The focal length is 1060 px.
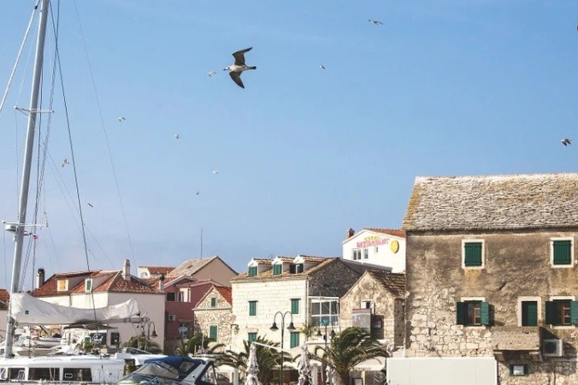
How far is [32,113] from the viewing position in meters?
43.1

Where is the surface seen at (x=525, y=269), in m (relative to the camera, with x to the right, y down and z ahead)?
(8.89, 2.90, 39.45)

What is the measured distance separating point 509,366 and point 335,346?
9168mm

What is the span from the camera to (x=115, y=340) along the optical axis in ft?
222

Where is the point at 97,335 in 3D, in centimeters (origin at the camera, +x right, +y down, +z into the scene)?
(-940, 704, 5240)

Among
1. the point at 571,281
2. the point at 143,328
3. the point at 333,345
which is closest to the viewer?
the point at 571,281

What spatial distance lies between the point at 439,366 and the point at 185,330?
113 ft

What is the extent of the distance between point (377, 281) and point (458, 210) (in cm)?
1240

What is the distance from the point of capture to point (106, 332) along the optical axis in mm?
58414

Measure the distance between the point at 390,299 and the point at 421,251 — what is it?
11.8 m

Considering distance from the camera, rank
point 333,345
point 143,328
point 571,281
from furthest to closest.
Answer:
point 143,328
point 333,345
point 571,281

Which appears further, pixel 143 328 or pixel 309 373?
pixel 143 328

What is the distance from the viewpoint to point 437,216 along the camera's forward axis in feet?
136

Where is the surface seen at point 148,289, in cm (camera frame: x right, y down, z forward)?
(-959, 664, 7291)

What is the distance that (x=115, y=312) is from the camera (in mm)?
45886

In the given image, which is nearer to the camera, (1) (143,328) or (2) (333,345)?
(2) (333,345)

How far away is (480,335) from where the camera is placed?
3983 centimetres

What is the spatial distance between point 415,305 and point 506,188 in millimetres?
5999

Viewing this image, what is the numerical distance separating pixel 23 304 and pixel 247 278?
71.0ft

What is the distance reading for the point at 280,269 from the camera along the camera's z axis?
61.0 metres

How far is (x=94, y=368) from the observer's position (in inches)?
1583

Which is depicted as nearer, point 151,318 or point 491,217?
point 491,217

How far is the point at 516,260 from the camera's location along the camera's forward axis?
39.6 m
